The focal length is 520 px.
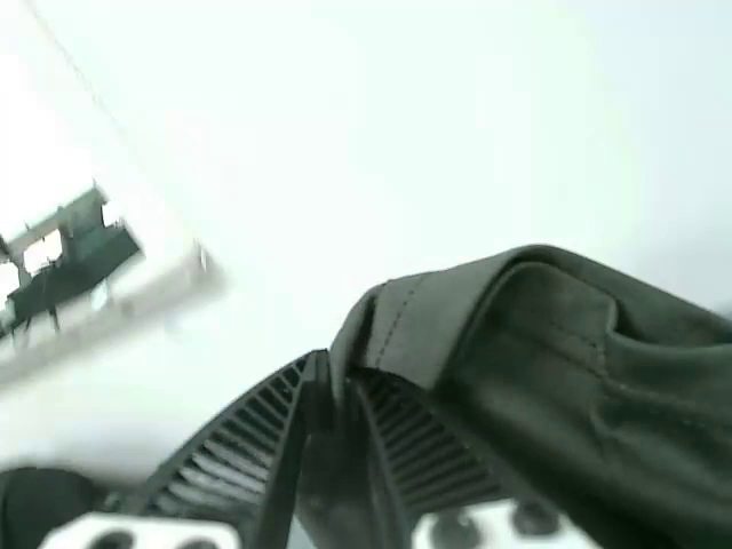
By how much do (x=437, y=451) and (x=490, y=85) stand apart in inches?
15.46

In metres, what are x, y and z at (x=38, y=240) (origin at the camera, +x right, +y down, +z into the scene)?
(-0.351, -0.037, 0.559)

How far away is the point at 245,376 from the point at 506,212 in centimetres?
37.0

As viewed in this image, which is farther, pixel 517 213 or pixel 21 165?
pixel 21 165

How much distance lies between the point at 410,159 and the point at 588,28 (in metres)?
0.170

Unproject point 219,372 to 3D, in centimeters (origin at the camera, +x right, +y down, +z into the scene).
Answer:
(-17.9, 12.0, 64.0)

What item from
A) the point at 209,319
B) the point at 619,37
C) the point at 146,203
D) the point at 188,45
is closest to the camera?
the point at 619,37

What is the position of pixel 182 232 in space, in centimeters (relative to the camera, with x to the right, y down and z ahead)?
(-18.3, -4.3, 52.1)

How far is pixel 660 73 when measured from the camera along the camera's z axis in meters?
0.404

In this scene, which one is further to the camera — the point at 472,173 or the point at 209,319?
the point at 209,319

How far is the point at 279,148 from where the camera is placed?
18.71 inches

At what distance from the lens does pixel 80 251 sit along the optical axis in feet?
1.823

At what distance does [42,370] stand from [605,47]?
0.724 m

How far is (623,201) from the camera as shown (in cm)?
45.5

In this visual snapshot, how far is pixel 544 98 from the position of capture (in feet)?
1.397

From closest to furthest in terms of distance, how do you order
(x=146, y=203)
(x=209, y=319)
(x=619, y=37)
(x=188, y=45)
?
(x=619, y=37) < (x=188, y=45) < (x=146, y=203) < (x=209, y=319)

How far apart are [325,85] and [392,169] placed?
93 millimetres

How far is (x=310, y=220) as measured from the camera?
507 millimetres

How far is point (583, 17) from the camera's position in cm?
39.3

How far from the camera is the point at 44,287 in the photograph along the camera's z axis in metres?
0.586

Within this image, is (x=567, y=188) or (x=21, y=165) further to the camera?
(x=21, y=165)

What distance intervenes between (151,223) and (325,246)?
0.179 meters

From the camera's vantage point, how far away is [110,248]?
21.59 inches
